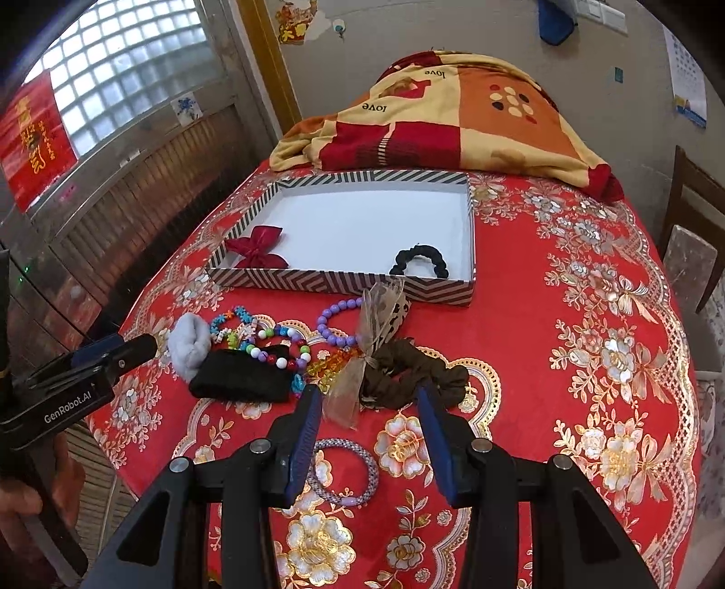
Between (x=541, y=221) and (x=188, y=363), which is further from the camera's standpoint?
(x=541, y=221)

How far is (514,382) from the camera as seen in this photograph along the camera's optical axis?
210 mm

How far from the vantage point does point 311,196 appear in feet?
1.451

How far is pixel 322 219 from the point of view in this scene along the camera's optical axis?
0.390 meters

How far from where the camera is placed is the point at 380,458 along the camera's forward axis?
0.646 feet

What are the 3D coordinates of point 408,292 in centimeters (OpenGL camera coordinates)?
(4.2, 2.7, -26.5)

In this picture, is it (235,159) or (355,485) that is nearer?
(355,485)

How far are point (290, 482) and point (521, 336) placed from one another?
236mm

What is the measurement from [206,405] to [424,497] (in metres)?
0.226

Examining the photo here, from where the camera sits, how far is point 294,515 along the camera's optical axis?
177 mm

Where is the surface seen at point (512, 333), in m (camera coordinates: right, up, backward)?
(0.138, -0.011, -0.236)

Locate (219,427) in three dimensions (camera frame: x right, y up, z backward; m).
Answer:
(-0.141, -0.104, -0.232)

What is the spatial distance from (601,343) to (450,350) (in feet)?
0.544

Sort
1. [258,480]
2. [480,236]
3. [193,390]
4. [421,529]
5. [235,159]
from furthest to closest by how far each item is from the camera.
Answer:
[235,159] > [480,236] > [193,390] > [421,529] > [258,480]

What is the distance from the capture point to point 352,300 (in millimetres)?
281

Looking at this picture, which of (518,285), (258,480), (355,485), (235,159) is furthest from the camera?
(235,159)

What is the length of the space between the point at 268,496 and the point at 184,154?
758mm

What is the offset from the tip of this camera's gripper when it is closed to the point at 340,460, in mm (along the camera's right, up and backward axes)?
(-20, -73, -72)

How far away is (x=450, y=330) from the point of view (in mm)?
251

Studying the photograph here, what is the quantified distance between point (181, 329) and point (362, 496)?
24.7 centimetres

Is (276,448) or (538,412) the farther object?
(538,412)

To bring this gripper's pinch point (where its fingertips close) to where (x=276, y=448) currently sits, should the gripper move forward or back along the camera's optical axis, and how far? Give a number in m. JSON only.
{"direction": "back", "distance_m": 0.052}

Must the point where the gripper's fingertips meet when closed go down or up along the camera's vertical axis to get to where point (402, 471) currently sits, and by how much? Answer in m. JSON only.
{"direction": "down", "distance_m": 0.076}

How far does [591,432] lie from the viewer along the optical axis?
16.5cm

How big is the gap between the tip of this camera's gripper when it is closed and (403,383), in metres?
0.086

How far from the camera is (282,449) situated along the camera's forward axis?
0.254 ft

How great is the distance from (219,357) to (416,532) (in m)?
0.232
